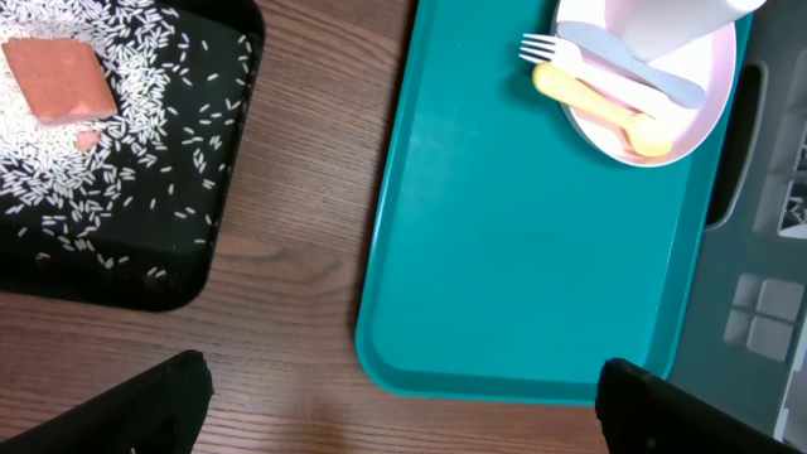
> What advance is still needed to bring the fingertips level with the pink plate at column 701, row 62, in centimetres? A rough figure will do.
32 centimetres
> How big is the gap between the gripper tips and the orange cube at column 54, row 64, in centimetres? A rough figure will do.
25 centimetres
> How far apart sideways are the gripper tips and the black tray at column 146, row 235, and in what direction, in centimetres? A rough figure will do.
16 centimetres to the left
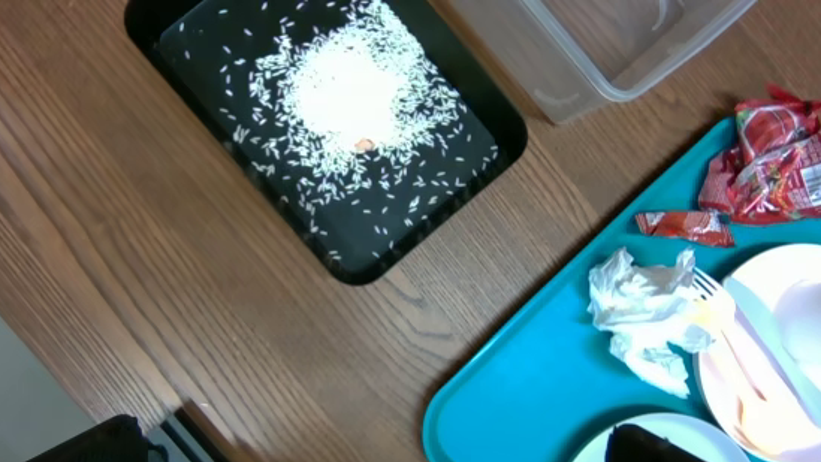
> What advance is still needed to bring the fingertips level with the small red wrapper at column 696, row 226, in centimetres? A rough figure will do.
30 centimetres
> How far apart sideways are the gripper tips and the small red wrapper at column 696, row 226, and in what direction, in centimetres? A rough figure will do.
26 centimetres to the right
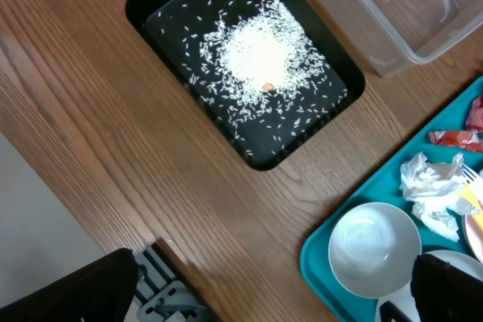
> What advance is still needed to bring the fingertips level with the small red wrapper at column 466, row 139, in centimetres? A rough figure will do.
30 centimetres
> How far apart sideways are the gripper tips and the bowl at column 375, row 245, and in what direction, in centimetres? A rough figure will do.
14 centimetres to the right
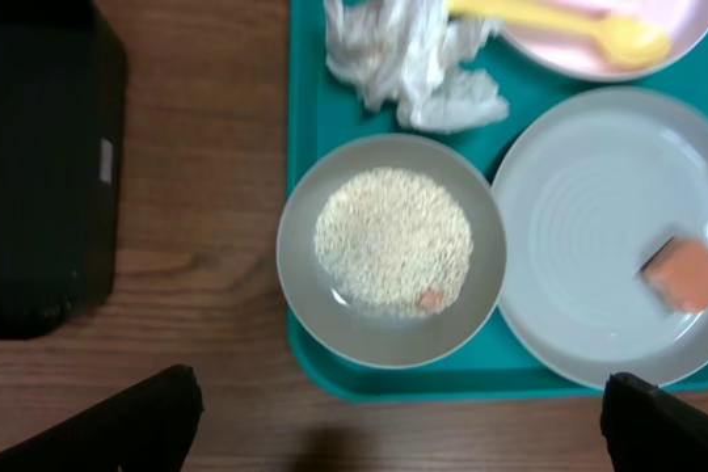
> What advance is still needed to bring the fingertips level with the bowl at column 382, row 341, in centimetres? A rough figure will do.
12 centimetres
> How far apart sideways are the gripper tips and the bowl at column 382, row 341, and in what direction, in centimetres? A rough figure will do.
1 centimetre to the left
